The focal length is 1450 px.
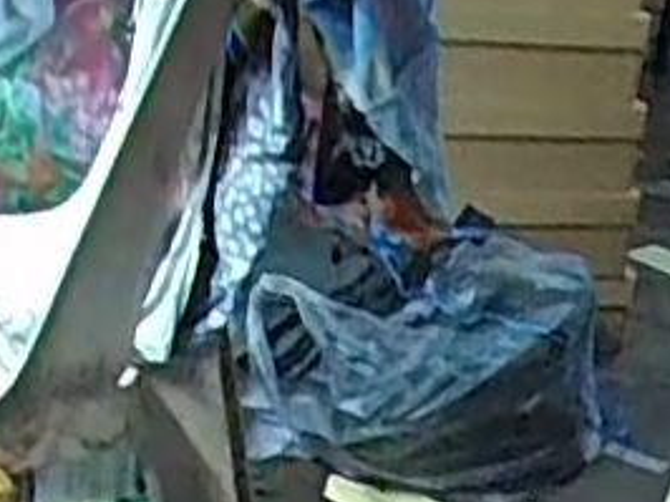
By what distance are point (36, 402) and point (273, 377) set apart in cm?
71.4

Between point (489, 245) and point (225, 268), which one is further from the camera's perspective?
point (489, 245)

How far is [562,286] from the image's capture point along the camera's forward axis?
159.7 centimetres

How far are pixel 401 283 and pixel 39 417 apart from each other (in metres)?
0.78

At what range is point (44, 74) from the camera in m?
1.69

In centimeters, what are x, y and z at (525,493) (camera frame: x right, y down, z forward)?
(20.6, 26.2, 155.3)

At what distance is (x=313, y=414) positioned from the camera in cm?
154.3

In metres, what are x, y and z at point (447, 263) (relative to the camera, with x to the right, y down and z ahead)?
(0.123, 0.014, 1.590)

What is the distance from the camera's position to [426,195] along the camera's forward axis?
0.90 metres

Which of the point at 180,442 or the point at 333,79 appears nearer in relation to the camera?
the point at 333,79

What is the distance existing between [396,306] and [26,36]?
52.9cm

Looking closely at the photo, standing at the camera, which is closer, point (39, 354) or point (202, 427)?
point (39, 354)

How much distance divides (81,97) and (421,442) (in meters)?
0.54

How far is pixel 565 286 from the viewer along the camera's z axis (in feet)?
5.24

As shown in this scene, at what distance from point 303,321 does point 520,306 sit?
23.7cm

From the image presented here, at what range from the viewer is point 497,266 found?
1.61 meters

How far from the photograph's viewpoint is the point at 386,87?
82.7 centimetres

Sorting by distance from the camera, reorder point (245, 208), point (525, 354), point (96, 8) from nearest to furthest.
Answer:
point (245, 208)
point (525, 354)
point (96, 8)

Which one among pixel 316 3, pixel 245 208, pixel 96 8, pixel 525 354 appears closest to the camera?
pixel 316 3

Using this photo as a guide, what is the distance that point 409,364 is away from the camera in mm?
1539

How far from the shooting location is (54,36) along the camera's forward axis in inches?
67.13

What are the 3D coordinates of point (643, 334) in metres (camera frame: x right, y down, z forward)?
(0.438, 0.118, 2.028)

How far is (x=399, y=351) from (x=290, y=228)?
0.21 m
